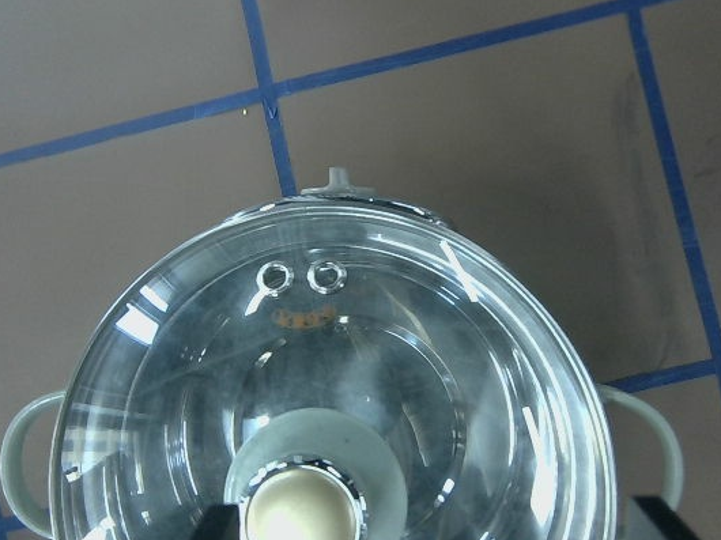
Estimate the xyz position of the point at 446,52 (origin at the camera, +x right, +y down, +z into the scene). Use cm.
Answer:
(5.6, -14.1, 40.6)

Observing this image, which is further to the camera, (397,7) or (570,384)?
(397,7)

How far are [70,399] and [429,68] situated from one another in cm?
28.3

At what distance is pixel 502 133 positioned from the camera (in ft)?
1.31

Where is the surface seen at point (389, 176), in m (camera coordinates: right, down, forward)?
(0.019, -0.060, 0.405)

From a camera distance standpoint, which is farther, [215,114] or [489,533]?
[215,114]

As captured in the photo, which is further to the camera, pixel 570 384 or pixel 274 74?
pixel 274 74

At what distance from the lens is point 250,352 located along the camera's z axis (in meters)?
0.33

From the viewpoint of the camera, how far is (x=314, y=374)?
33.8 centimetres

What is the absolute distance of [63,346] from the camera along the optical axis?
16.51 inches

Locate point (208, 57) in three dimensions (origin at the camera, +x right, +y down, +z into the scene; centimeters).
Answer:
(-10.0, -14.0, 42.0)

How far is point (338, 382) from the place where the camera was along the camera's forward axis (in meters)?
0.34

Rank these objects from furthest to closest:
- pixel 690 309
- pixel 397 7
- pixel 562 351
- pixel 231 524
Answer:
pixel 397 7, pixel 690 309, pixel 562 351, pixel 231 524

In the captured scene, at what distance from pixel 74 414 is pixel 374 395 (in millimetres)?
146

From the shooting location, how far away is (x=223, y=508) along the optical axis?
0.14 meters

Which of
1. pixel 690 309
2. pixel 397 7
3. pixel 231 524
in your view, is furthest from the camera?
pixel 397 7

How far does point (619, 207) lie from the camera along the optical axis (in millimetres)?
391

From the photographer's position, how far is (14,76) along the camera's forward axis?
1.415ft

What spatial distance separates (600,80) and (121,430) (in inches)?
13.52

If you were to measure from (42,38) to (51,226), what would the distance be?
12.7 cm

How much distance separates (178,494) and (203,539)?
0.21 metres

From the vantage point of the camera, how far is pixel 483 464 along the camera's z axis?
12.57 inches

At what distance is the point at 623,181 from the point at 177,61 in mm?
300
